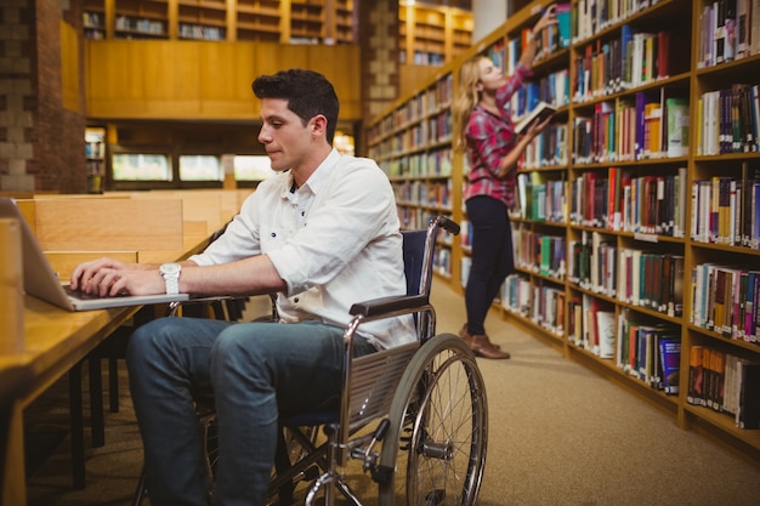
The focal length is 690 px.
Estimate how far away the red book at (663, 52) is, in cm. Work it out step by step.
Edges: (663, 31), (662, 78)
True size ≈ 19.8 cm
Apparent size = √((663 - 662)² + (78 - 31)²) = 47 px
Distance from the camera = focal length × true size / apparent size = 690 × 19.8 / 47 = 290.7 cm
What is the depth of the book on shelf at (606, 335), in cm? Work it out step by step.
Edges: (605, 311), (605, 358)
True size ≈ 22.9 cm
Apparent size = 358 - 311 = 47 px
Distance from the camera = focal length × true size / apparent size = 690 × 22.9 / 47 = 336.2 cm
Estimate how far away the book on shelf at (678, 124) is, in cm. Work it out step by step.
Edges: (676, 98), (678, 156)
True size ≈ 23.6 cm
Apparent size = √((678 - 676)² + (156 - 98)²) = 58 px
Distance from the camera = focal length × true size / apparent size = 690 × 23.6 / 58 = 280.8 cm
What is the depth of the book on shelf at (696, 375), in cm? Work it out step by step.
Edges: (698, 345), (694, 404)
True size ≈ 22.2 cm
Apparent size = √((698 - 694)² + (404 - 345)²) = 59 px
Distance from the camera = focal length × true size / apparent size = 690 × 22.2 / 59 = 259.6 cm
